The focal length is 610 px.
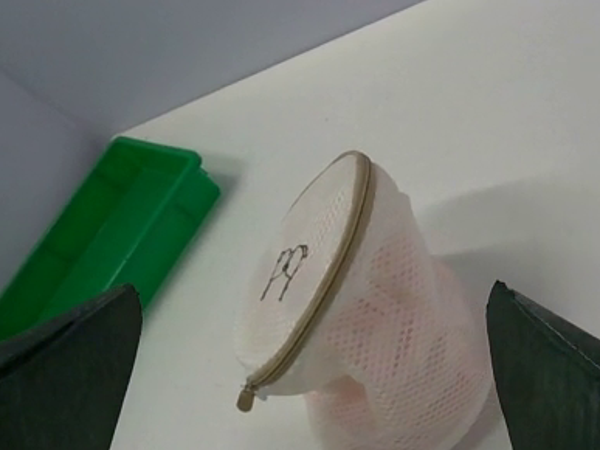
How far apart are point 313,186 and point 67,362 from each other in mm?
318

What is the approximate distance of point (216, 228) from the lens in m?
0.717

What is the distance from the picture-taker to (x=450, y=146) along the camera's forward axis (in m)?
0.554

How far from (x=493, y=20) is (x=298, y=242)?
14.27 inches

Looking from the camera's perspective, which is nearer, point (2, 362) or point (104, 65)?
point (2, 362)

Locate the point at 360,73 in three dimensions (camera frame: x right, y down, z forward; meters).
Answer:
(0.071, -0.175, 0.706)

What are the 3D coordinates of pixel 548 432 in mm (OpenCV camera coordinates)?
(44, 37, 106)

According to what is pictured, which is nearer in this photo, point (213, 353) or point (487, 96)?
point (487, 96)

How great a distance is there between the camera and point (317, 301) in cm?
32.2

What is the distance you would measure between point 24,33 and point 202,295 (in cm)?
52.8

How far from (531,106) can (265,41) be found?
41.4cm

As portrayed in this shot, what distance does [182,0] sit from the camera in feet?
2.599

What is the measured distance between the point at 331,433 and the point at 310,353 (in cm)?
11.0

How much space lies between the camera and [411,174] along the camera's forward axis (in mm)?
566

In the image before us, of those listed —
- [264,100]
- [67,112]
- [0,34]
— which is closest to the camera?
[264,100]

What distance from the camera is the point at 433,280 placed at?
36.7 centimetres

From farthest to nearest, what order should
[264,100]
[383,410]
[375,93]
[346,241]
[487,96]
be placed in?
[264,100] > [375,93] > [487,96] > [383,410] > [346,241]

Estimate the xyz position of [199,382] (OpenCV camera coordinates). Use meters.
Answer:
(-0.097, 0.152, 0.595)

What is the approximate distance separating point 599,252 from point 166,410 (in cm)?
42.0

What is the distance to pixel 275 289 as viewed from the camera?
391 mm

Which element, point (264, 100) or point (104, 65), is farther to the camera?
point (104, 65)

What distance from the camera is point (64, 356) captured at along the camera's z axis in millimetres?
112

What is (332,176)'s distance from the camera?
0.398 meters
